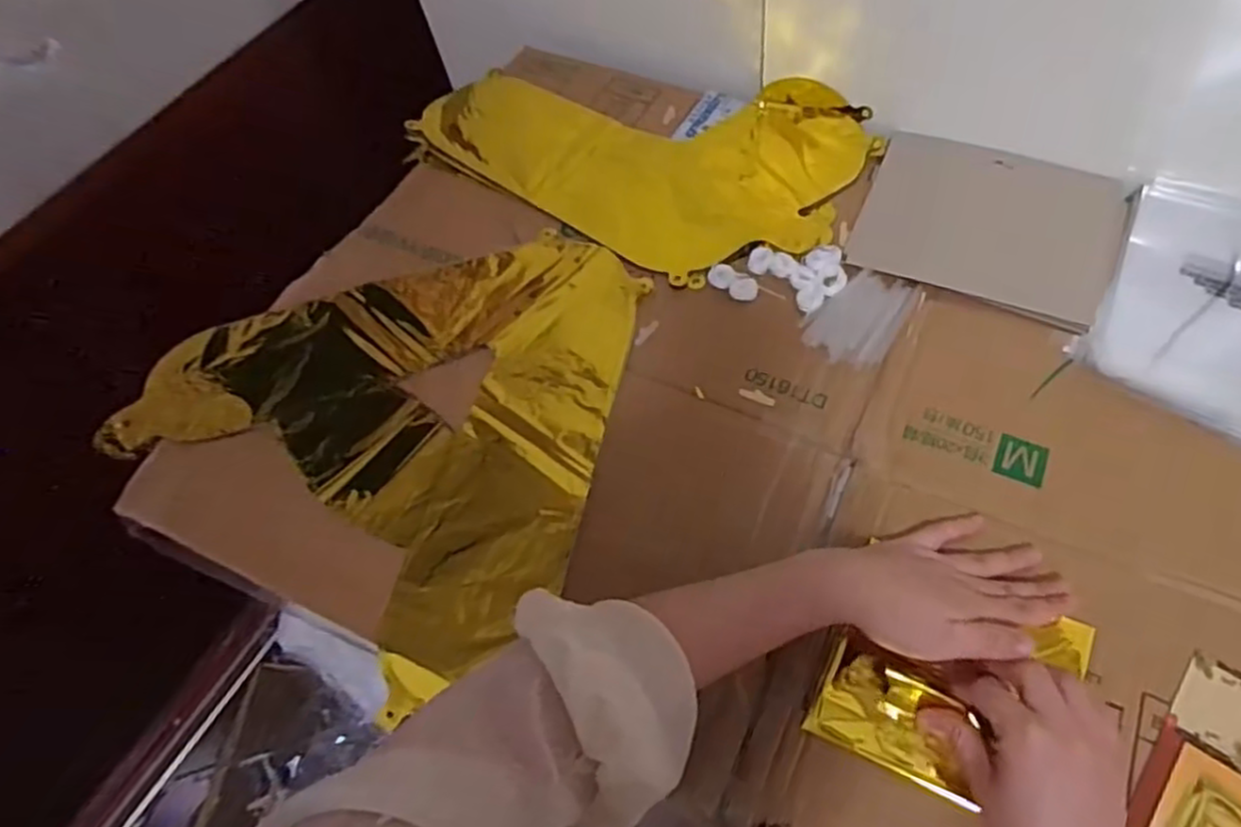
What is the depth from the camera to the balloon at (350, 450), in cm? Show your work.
Edge pixels: (97, 446), (646, 283)
Physical span parallel to the image plane ~ 43.1 cm
Span in pixels = sqrt((646 - 97)**2 + (446 - 283)**2) = 573 px
Focal length ~ 750 px
Distance = focal length * physical span / span in pixels = 750 * 43.1 / 573 = 56.4 cm
